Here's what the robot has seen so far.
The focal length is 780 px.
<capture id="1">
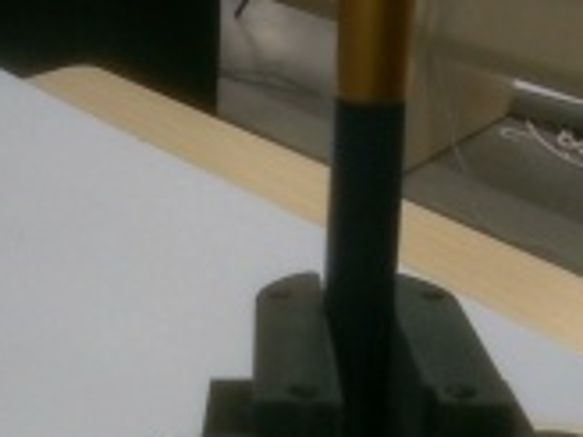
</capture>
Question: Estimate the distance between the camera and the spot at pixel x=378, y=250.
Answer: 0.080 m.

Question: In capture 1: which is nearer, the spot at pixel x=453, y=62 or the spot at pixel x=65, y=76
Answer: The spot at pixel x=65, y=76.

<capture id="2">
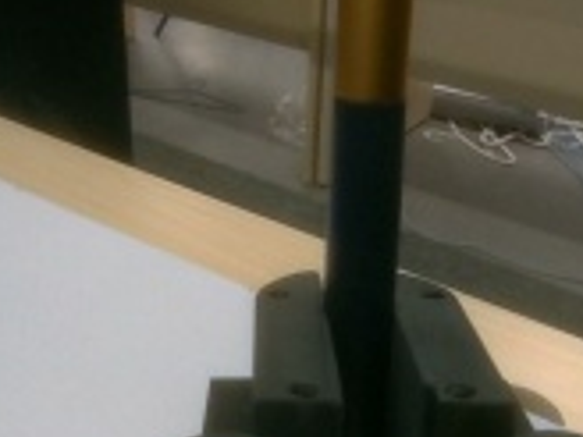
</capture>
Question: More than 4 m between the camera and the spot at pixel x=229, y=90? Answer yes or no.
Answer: No.

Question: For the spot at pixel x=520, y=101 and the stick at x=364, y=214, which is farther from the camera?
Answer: The spot at pixel x=520, y=101.

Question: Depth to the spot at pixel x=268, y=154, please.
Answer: 1.952 m.

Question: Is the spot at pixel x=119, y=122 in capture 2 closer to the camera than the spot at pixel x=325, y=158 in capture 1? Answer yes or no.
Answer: Yes.

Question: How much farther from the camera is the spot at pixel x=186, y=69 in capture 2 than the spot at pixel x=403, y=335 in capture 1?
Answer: 2.379 m.

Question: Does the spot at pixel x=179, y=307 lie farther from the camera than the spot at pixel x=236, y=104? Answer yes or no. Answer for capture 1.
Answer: No.

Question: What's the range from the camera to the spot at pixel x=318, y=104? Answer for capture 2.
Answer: 1.689 m.

